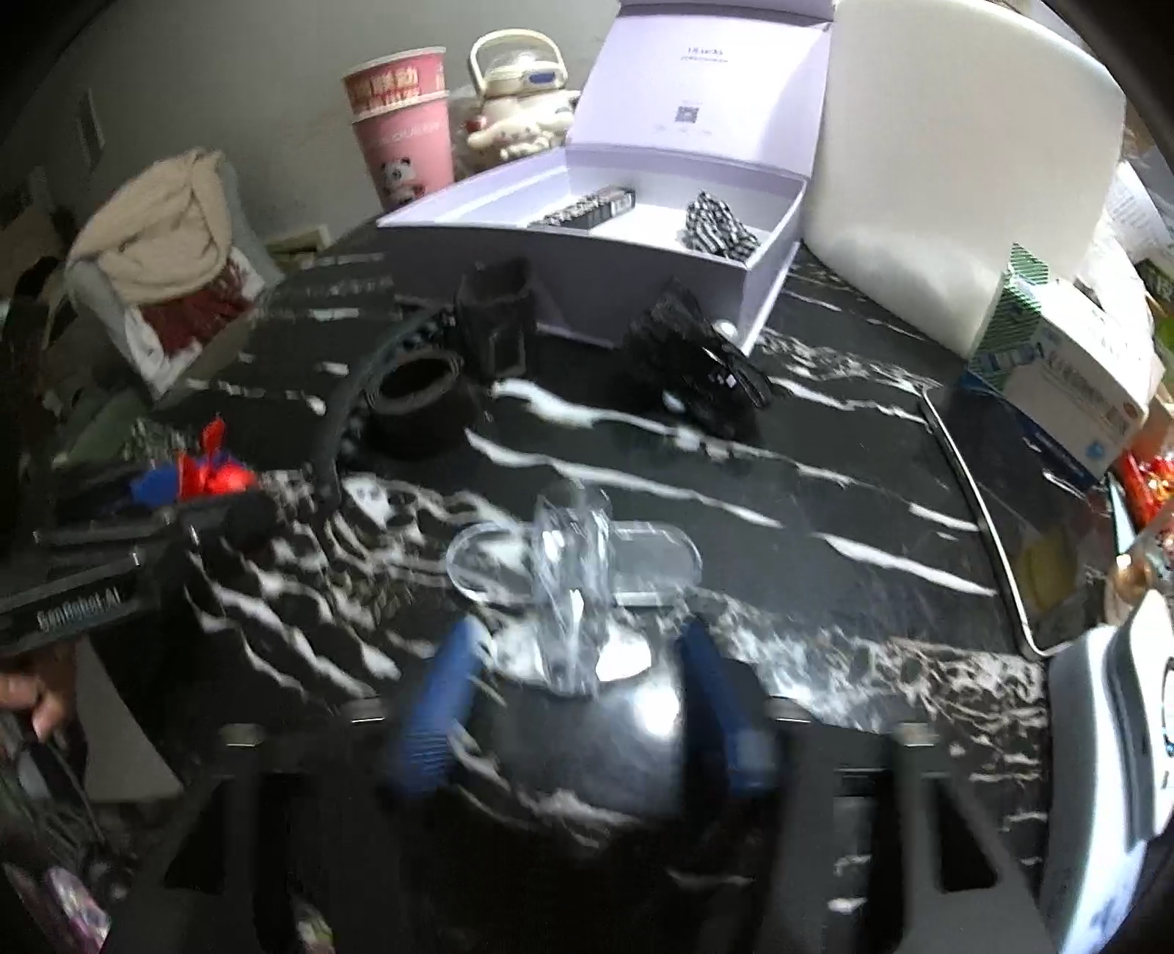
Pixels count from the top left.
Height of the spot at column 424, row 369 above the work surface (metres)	0.021
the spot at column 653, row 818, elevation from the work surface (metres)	0.000
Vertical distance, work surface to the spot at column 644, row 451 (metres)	0.000
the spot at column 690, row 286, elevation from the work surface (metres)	0.044
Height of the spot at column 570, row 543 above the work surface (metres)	0.019
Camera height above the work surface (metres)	0.129
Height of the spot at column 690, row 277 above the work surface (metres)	0.048
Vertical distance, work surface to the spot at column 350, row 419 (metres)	0.016
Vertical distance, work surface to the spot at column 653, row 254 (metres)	0.055
